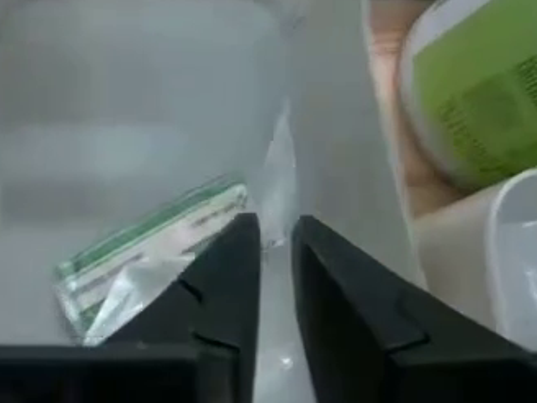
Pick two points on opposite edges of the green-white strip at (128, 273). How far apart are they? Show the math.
Physical size ≈ 8.0 cm
Endpoints: (62, 313), (246, 203)
Size in pixels = √((246 - 62)² + (313 - 203)²) = 214 px
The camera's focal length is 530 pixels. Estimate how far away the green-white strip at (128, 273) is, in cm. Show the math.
Depth = focal length · physical size / size in pixels = 530 · 8.0 / 214 = 19.8 cm
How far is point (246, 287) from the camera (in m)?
0.07
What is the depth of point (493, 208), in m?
0.15
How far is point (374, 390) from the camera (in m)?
0.06
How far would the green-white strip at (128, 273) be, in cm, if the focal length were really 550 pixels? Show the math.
Depth = focal length · physical size / size in pixels = 550 · 8.0 / 214 = 20.6 cm
